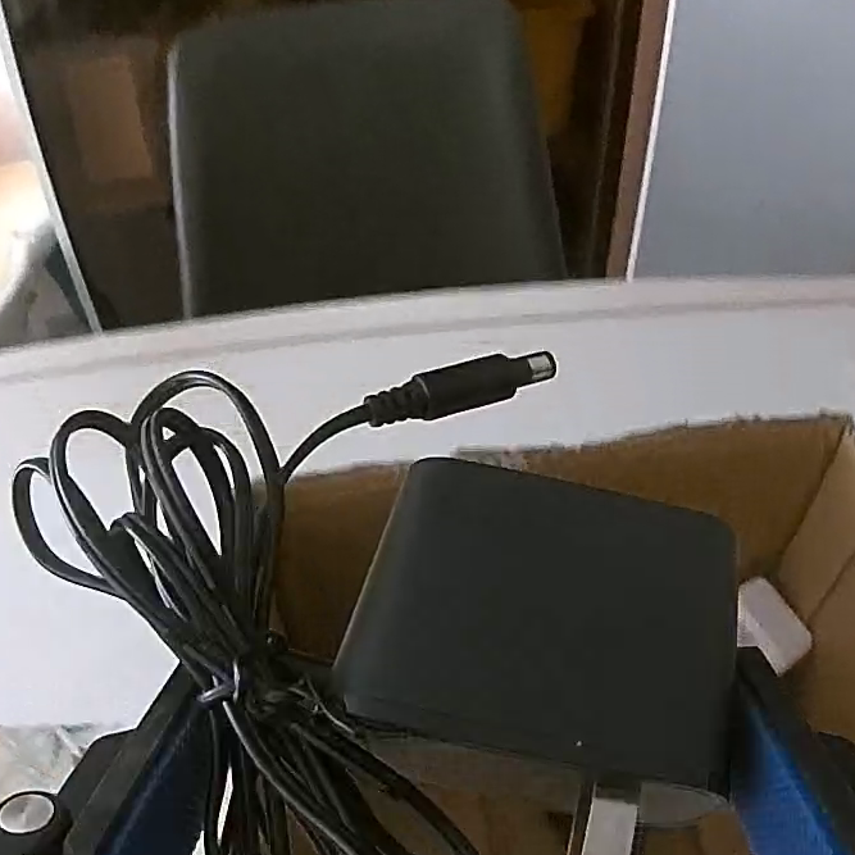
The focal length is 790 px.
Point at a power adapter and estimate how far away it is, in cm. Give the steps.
Pixel: (546, 622)
Endpoints: (366, 581), (736, 670)
Size in the image = sqrt((736 - 366)**2 + (670 - 581)**2) = 381 px
Real size ~ 4.8 cm
Depth = focal length * real size / size in the image = 790 * 4.8 / 381 = 10.0 cm
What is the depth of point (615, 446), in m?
0.268
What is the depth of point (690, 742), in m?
0.087
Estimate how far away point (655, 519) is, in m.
0.101
